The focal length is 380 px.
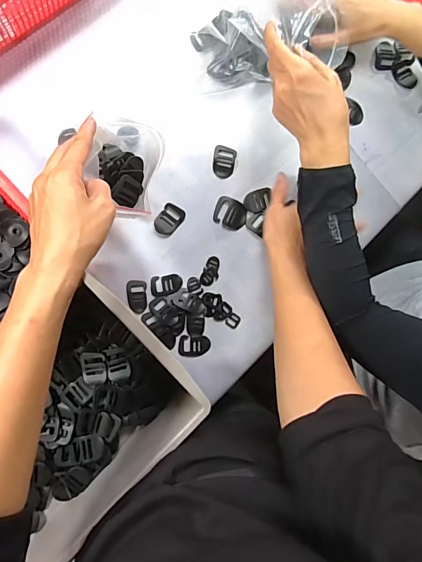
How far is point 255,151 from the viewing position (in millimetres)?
520

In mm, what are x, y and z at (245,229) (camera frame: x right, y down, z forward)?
(47, -74, 526)

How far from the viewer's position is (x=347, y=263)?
0.428m

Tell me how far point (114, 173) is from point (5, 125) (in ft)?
0.618

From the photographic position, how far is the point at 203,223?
51.2cm

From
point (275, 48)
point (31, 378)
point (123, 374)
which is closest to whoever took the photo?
point (31, 378)

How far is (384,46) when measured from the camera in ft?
1.766

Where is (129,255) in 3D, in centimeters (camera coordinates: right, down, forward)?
(-10.9, -3.6, 49.7)

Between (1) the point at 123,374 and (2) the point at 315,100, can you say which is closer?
(2) the point at 315,100

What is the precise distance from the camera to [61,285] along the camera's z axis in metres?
0.275

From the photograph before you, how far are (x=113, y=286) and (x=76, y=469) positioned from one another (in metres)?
0.220

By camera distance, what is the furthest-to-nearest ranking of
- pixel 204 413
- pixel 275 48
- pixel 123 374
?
pixel 123 374
pixel 204 413
pixel 275 48

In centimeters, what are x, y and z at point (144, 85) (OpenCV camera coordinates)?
(-9.5, -27.8, 49.7)

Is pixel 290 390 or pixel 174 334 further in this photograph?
pixel 174 334

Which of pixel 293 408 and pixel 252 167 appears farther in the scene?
pixel 252 167

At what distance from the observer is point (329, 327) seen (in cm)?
42.5

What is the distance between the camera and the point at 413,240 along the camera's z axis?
0.733 meters

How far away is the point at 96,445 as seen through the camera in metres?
0.475

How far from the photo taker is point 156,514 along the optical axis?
1.090 feet

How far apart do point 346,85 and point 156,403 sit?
1.685 ft

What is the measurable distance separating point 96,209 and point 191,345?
0.277 metres

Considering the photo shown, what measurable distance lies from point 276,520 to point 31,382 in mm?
222

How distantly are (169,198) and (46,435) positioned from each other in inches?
12.90
